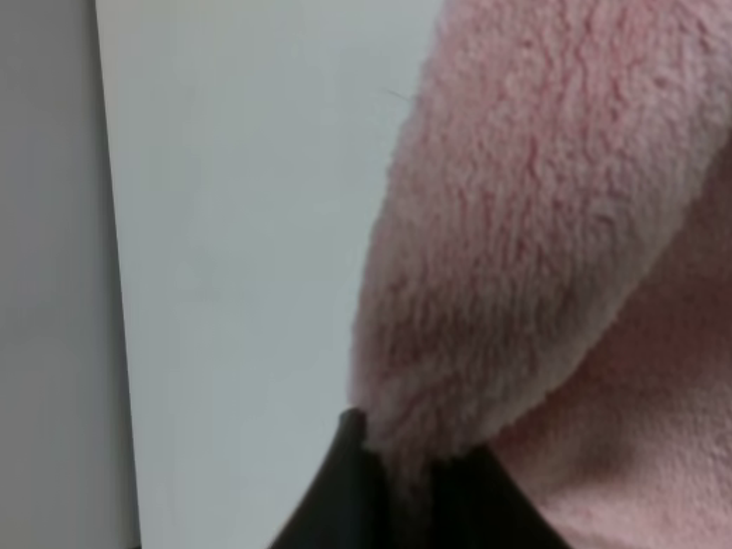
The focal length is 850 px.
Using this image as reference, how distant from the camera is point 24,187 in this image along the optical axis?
0.41m

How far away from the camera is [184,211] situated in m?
0.37

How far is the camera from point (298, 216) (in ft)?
1.04

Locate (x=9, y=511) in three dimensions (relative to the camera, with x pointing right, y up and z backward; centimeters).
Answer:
(-17.1, -11.4, -41.6)

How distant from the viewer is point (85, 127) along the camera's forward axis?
0.43 m

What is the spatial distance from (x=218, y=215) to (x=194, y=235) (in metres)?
0.02

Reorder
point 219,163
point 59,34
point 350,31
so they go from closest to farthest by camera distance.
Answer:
point 350,31
point 219,163
point 59,34

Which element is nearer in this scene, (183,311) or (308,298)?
(308,298)

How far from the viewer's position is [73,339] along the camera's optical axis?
43.2 centimetres

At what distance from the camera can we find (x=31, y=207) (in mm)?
414

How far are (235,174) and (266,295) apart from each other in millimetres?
50

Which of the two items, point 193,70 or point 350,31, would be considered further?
point 193,70

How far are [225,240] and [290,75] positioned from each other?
0.257 feet

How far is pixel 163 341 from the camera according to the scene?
0.40 m

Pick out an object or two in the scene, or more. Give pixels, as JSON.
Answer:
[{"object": "towel", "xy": [548, 245]}]

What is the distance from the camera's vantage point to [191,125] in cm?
36.0

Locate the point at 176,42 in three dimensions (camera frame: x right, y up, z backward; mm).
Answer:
(-80, 98, -360)

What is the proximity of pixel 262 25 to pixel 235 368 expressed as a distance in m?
0.14
